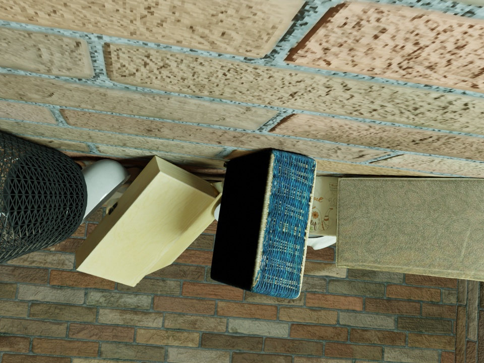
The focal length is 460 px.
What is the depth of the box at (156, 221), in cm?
85.0
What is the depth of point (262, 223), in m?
0.611
